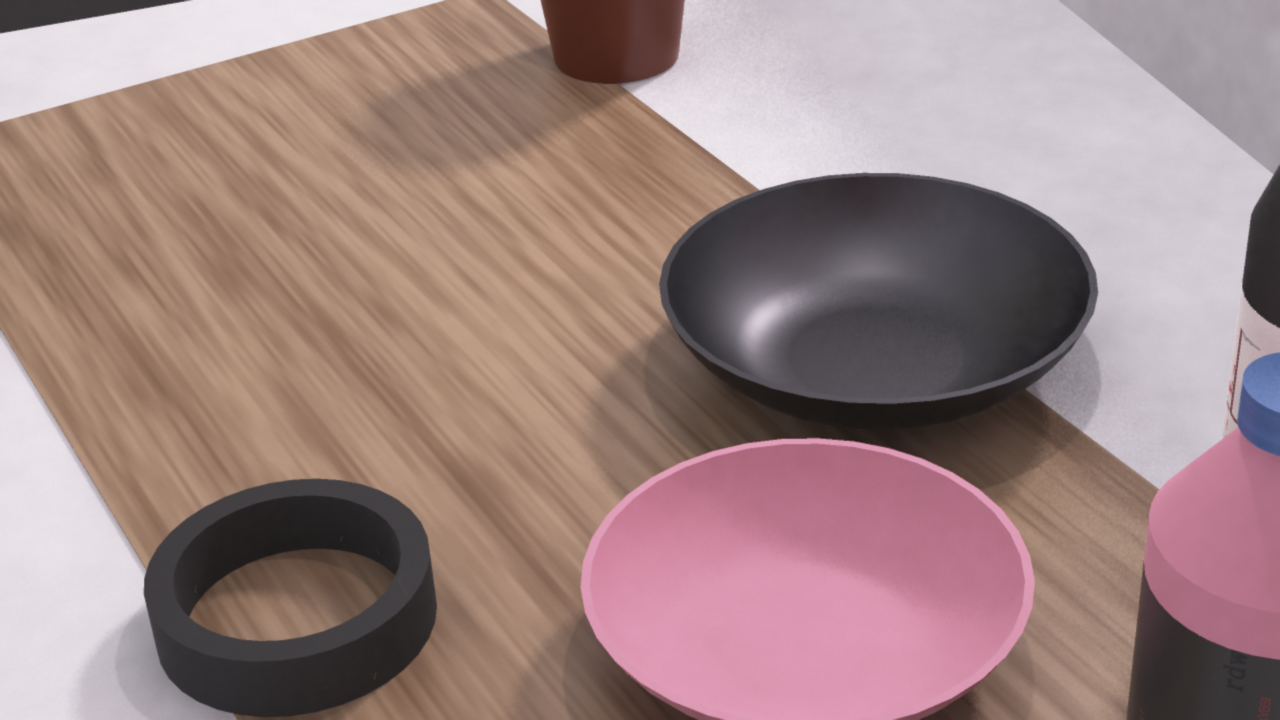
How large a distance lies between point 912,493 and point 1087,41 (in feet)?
1.371

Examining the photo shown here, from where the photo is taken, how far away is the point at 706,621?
0.698 metres

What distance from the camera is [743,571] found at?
0.719 metres

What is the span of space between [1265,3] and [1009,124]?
0.221 m

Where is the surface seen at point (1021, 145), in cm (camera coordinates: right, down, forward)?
(17.7, -9.9, 97.2)

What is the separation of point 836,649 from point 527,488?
14.4 centimetres

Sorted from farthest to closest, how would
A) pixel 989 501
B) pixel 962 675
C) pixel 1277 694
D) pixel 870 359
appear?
pixel 870 359, pixel 989 501, pixel 962 675, pixel 1277 694

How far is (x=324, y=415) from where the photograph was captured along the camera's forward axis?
2.676 feet

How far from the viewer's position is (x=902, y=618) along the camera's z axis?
695 mm

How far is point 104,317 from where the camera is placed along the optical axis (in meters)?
0.883

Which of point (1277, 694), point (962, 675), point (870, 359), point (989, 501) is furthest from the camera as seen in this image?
point (870, 359)

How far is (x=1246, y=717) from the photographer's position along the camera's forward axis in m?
0.555

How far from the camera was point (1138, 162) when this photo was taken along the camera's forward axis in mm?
953

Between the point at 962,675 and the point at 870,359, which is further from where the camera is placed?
the point at 870,359

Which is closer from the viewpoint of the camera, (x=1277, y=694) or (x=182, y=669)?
(x=1277, y=694)

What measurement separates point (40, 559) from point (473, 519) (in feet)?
0.511

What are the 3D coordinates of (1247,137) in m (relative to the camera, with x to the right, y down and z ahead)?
(0.338, -0.124, 1.166)

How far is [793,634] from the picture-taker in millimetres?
691

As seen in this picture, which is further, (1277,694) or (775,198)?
(775,198)

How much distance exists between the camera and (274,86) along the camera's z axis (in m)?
1.058

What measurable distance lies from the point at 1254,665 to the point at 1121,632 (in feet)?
0.478

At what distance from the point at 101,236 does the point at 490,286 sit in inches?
7.37

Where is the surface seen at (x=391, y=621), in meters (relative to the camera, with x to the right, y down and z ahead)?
(-0.080, 0.085, 0.678)
